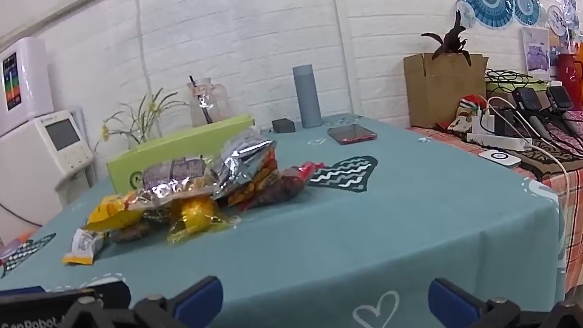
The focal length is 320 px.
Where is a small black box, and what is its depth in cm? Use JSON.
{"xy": [283, 125], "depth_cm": 86.6}
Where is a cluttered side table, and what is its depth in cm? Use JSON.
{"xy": [574, 150], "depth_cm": 63.8}
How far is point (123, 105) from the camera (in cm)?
88.7
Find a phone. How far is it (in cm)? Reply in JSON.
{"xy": [351, 134], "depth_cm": 67.1}
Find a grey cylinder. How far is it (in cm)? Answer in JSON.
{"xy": [307, 97], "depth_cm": 87.5}
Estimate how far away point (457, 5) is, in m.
1.006
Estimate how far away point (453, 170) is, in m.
0.405
